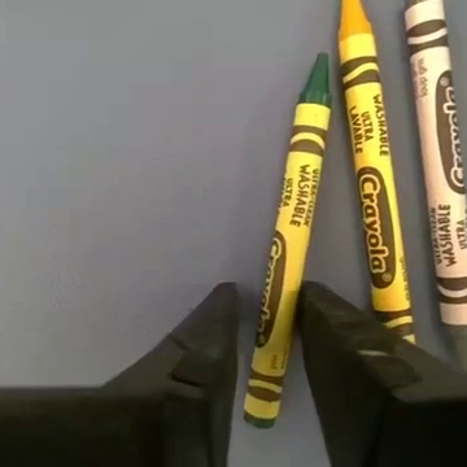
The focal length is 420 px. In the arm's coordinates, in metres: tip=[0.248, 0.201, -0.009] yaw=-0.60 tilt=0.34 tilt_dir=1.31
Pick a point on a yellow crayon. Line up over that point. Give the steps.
Yellow crayon: at (370, 195)
Spot straight below the gripper: (271, 303)
Error right in the image ≈ 0.023 m
Error up in the image ≈ 0.027 m
Image right, in the arm's axes = (cos(yaw), sin(yaw)) = (cos(-0.60), sin(-0.60)) = (0.825, -0.565)
Image up, in the arm's axes = (-sin(yaw), cos(yaw)) = (0.565, 0.825)
Move = error right * image right + error up * image up = 0.023 * (0.825, -0.565) + 0.027 * (0.565, 0.825) = (0.034, 0.009) m
Goal = tip + move = (0.248, 0.201) + (0.034, 0.009) = (0.282, 0.210) m
Distance to move = sqrt(0.034^2 + 0.009^2) = 0.035 m
Lined up before moving (within 0.02 m)? 0.035 >= 0.02, so no
